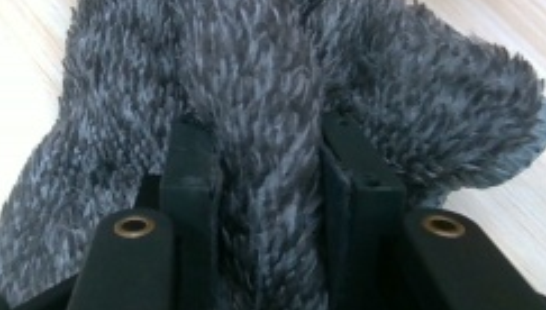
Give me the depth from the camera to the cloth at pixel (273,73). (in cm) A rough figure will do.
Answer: roughly 9 cm
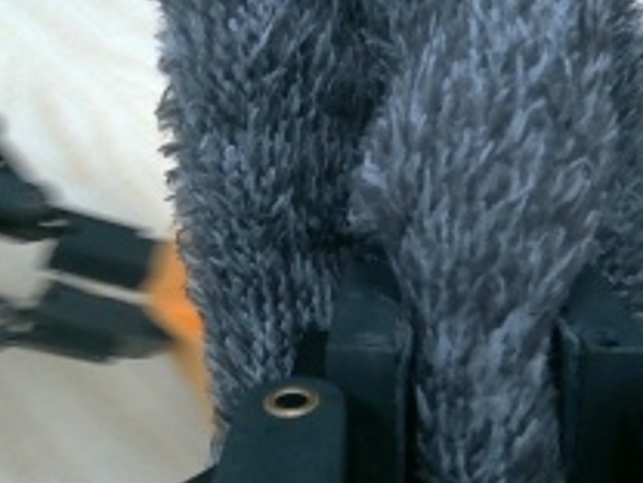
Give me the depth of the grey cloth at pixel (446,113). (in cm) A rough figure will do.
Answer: roughly 7 cm
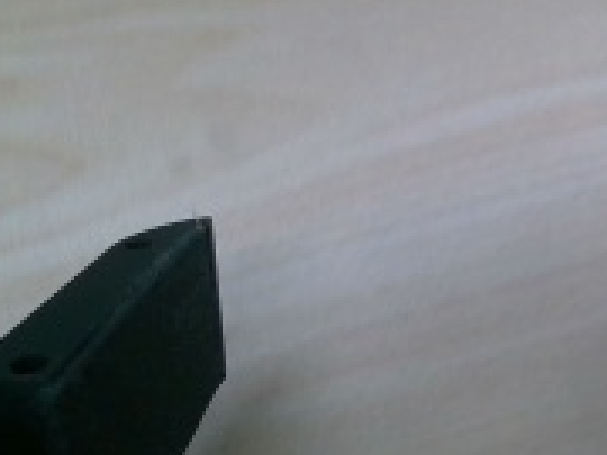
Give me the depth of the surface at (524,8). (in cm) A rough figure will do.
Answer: roughly 14 cm
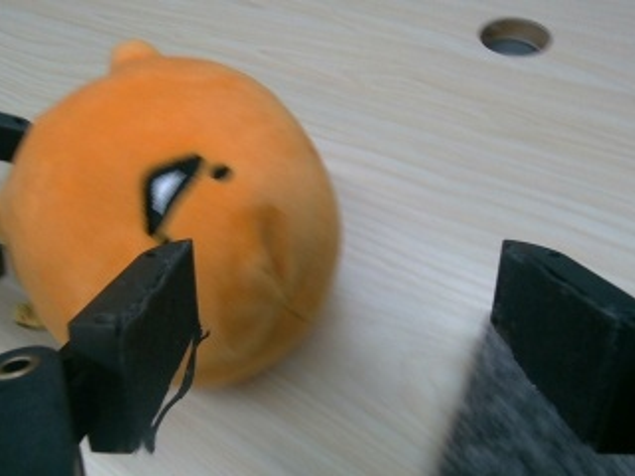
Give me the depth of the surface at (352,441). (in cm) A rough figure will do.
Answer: roughly 18 cm
